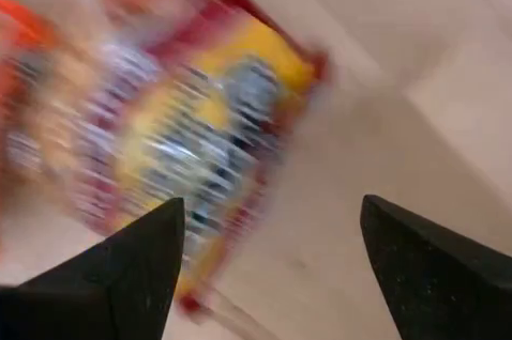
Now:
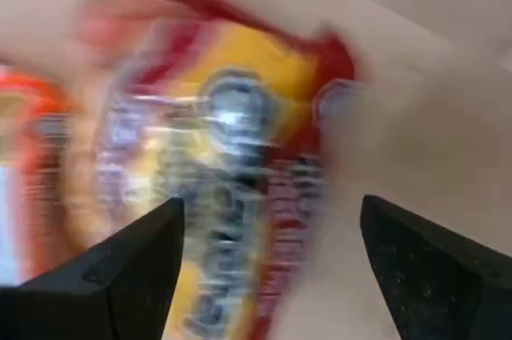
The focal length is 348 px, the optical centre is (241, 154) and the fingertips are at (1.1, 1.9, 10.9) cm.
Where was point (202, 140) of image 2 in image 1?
[213, 106]
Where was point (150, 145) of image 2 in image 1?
[157, 99]
